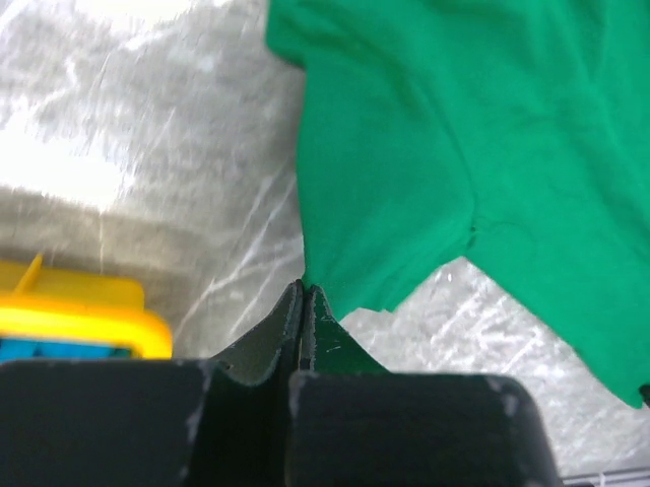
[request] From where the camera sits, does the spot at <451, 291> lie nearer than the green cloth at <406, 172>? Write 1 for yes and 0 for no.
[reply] 0
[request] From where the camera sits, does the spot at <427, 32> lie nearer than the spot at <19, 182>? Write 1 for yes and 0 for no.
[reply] 0
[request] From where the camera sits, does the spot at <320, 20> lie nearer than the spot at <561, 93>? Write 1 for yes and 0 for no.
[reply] 1
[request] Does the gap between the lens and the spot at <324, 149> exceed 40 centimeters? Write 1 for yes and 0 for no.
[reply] 0
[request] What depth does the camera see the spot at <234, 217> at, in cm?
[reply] 22 centimeters
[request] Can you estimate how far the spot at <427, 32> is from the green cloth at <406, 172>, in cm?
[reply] 8 centimeters
